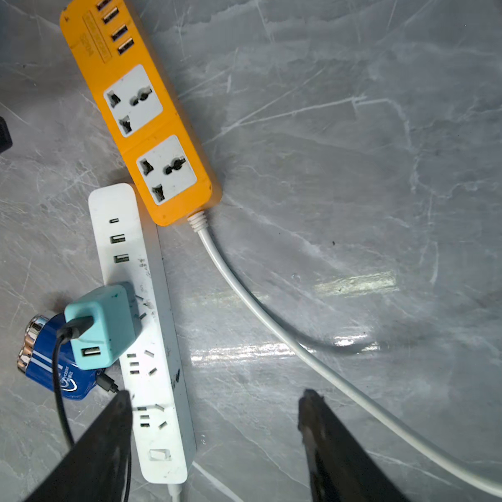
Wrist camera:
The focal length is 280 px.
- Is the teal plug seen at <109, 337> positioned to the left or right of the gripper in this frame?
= left
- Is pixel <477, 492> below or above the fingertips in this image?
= below
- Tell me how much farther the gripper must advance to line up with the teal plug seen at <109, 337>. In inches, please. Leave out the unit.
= 2.7
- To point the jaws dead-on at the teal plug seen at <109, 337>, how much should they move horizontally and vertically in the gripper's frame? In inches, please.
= left: 2.6, then down: 1.4
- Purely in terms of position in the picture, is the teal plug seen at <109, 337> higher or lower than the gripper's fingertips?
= higher
